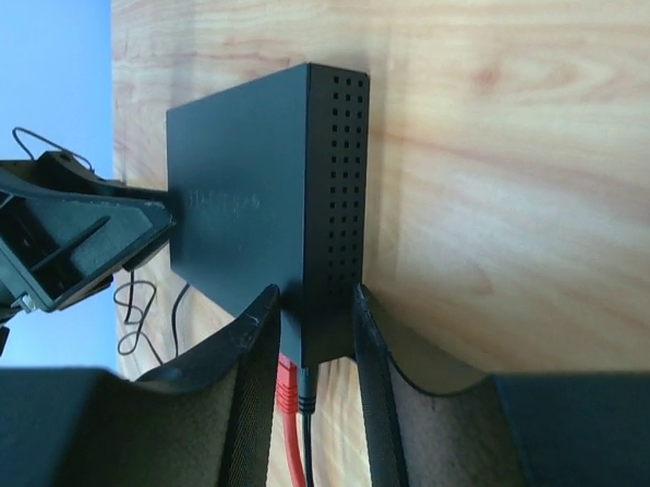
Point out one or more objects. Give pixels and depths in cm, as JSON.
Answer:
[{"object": "black lead", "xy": [309, 401], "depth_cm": 16.2}]

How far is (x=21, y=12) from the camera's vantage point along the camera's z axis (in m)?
0.504

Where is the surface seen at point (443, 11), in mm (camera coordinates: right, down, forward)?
(33, -64, 115)

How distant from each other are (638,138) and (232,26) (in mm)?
207

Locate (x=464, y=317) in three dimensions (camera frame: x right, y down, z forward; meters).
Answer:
(0.039, 0.021, 0.118)

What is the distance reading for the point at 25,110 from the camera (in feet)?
1.768

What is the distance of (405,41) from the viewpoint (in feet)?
0.416

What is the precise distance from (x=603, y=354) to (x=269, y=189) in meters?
0.107

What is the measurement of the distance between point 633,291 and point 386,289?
7.2 cm

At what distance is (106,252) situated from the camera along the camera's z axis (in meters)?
0.236

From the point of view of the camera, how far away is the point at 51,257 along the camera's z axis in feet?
0.761

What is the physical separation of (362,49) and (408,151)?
0.139ft

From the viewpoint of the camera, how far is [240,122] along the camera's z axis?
0.164 metres

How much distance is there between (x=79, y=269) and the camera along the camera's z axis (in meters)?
0.238

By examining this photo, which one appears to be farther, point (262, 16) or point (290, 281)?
point (262, 16)

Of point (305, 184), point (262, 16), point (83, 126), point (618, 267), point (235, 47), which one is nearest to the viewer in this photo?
point (618, 267)

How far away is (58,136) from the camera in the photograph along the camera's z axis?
0.568 meters

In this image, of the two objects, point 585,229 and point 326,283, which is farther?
point 326,283
